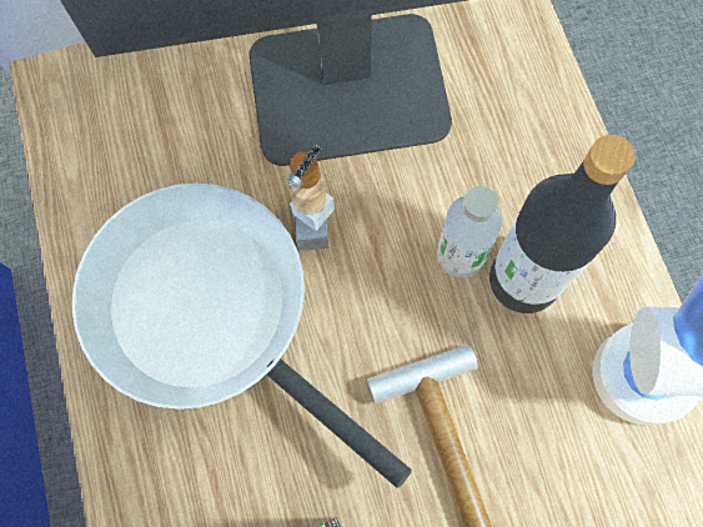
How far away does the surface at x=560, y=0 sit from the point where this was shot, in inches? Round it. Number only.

66

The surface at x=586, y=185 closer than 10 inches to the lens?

No.

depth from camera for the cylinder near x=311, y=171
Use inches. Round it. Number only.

27

